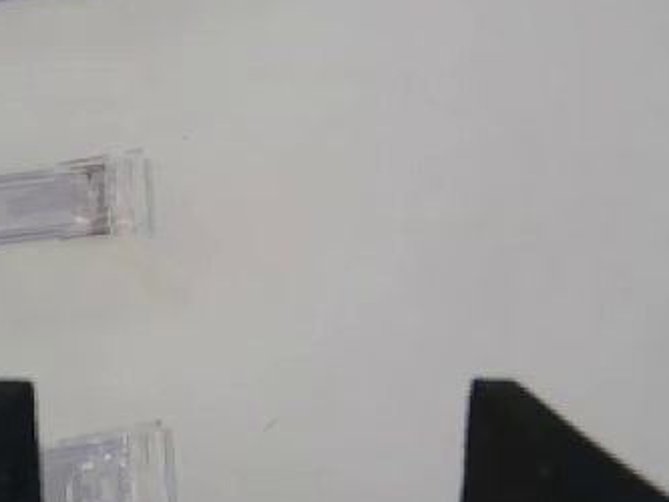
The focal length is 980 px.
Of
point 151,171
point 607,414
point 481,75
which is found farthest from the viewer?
point 481,75

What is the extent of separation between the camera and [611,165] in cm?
41.9

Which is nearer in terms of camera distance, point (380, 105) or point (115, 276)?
point (115, 276)

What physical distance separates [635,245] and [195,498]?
196 millimetres

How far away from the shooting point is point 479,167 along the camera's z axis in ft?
1.359

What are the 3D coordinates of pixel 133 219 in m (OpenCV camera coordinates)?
(-0.081, -0.013, 0.390)

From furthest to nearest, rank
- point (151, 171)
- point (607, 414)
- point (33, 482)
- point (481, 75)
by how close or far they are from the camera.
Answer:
point (481, 75) → point (151, 171) → point (607, 414) → point (33, 482)

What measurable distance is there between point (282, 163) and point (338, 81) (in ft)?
0.181

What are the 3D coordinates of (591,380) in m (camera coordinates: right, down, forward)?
(0.091, 0.046, 0.359)

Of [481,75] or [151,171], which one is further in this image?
[481,75]

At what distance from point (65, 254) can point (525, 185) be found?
7.41 inches

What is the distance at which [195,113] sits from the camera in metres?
0.425

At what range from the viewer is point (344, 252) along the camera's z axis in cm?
38.6

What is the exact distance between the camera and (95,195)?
15.59 inches

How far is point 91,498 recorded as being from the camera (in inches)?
12.65

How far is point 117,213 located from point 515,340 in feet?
0.534

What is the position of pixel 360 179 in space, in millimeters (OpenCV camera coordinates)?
(11, -30, 408)

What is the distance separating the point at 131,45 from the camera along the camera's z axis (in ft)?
1.474

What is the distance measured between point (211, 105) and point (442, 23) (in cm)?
11.9

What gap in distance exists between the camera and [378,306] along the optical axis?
1.220 feet

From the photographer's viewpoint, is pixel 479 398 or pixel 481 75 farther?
pixel 481 75

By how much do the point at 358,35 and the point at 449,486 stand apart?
22.2 centimetres

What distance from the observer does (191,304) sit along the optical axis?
0.368 meters
